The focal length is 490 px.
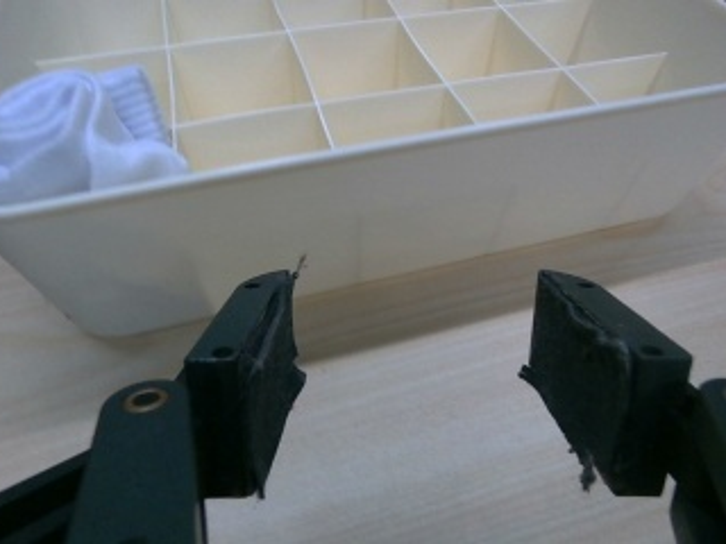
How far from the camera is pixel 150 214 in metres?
0.14

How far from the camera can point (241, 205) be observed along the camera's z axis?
5.71 inches

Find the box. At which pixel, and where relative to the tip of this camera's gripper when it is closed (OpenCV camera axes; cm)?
(439, 193), offset (1.4, -3.4, 5.3)

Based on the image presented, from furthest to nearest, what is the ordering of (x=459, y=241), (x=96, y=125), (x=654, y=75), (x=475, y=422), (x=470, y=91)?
1. (x=654, y=75)
2. (x=470, y=91)
3. (x=459, y=241)
4. (x=475, y=422)
5. (x=96, y=125)

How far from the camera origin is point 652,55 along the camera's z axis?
0.755 ft

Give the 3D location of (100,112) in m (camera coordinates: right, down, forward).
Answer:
(-0.079, -0.048, 0.149)

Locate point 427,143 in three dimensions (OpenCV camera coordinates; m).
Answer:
(0.019, -0.038, 0.145)

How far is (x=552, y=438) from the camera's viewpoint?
6.56 inches

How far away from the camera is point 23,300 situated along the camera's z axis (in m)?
0.20

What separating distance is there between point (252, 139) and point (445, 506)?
15.7 cm

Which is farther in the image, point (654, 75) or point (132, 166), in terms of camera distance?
point (654, 75)

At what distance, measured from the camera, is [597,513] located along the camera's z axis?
15.3 centimetres

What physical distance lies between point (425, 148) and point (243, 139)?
9.2 cm

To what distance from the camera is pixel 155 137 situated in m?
0.17

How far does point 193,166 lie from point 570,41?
0.23 m

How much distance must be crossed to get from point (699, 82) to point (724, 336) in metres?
0.12

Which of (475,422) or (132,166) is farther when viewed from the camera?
(475,422)

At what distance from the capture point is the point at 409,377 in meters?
0.18
